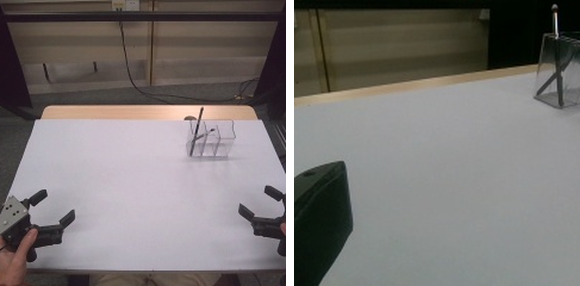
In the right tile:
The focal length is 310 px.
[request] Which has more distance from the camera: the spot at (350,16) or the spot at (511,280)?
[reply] The spot at (350,16)
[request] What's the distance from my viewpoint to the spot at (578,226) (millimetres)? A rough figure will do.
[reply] ~244mm
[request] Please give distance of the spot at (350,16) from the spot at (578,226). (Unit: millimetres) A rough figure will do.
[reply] ~1475mm
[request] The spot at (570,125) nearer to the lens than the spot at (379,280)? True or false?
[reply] False
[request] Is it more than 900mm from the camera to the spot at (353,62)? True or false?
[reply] True
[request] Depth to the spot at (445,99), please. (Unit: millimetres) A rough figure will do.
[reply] ~480mm
